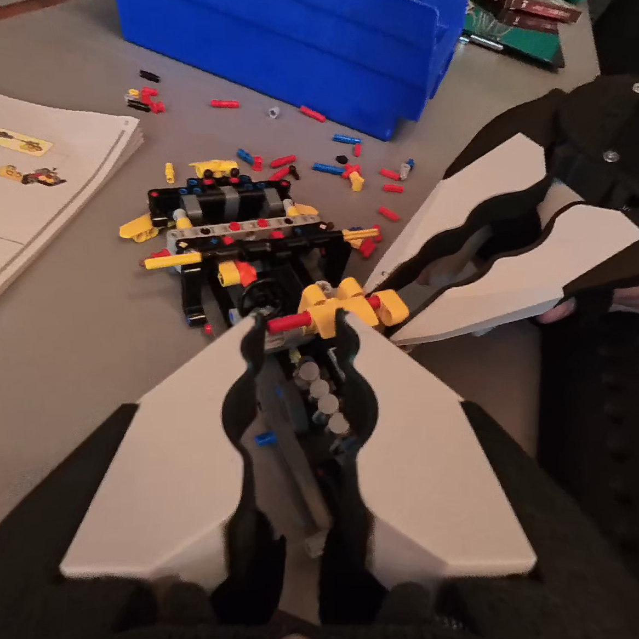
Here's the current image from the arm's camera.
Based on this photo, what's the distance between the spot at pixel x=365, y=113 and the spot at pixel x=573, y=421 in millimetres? 299 mm
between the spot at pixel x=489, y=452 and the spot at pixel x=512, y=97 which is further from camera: the spot at pixel x=512, y=97
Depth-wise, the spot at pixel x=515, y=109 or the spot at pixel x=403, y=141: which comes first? the spot at pixel x=515, y=109
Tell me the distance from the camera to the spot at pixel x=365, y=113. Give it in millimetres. 395 mm
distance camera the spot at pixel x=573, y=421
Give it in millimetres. 216 mm
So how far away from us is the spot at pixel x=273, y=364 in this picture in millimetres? 190 mm
